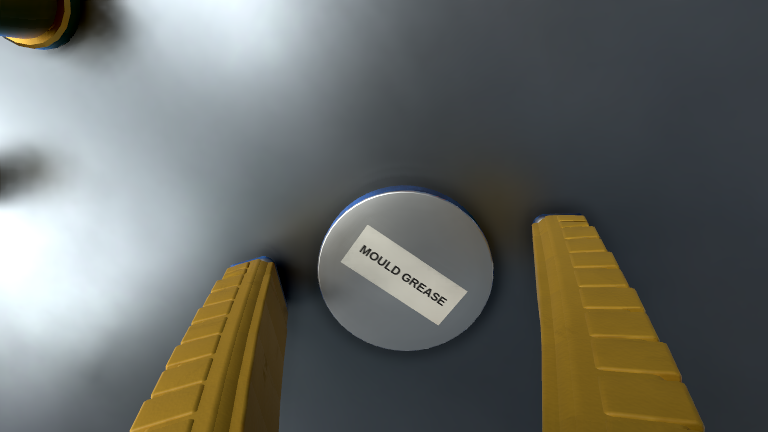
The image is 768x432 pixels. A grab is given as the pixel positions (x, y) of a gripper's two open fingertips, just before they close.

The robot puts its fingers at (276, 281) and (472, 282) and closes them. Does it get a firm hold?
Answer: No

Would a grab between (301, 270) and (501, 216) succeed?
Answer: Yes

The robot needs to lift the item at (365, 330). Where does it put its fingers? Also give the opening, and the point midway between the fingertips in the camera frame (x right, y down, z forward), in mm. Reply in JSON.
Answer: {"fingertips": [[299, 265], [509, 272]], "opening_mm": 90, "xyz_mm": [8, 23, 172]}

